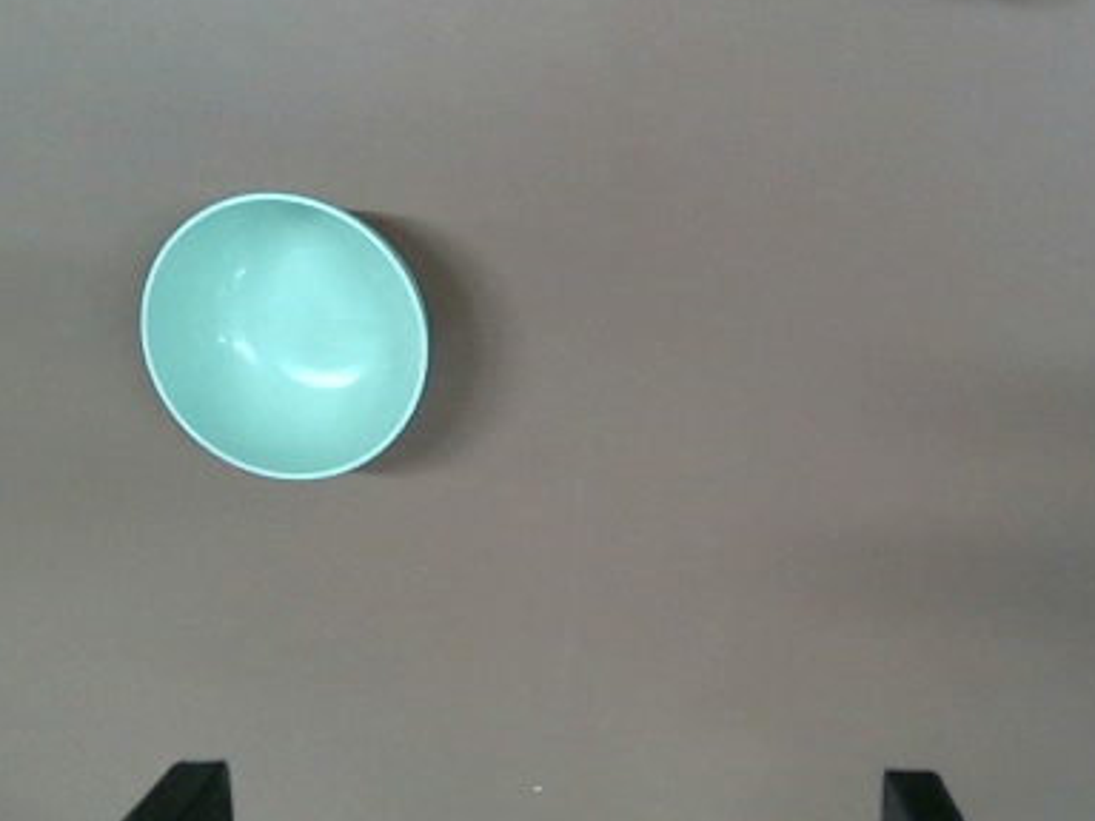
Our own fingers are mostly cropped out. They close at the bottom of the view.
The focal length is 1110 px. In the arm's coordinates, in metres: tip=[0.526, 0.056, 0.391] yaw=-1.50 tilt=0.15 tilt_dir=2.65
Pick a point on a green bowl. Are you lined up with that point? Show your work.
Green bowl: at (280, 317)
Spot straight below the gripper: (674, 321)
Offset right in the image ≈ -0.198 m
Offset up in the image ≈ 0.002 m
Image right, in the arm's axes = (cos(yaw), sin(yaw)) = (cos(-1.50), sin(-1.50)) = (0.071, -0.997)
Image up, in the arm's axes = (-sin(yaw), cos(yaw)) = (0.997, 0.071)
Move = offset right · image right + offset up · image up = -0.198 · (0.071, -0.997) + 0.002 · (0.997, 0.071) = (-0.012, 0.198) m
New position = tip + move = (0.526, 0.056) + (-0.012, 0.198) = (0.514, 0.254) m
Distance to move = √((-0.012)² + 0.198²) = 0.198 m
Lined up (within 0.02 m)? 0.198 ≥ 0.02, so no
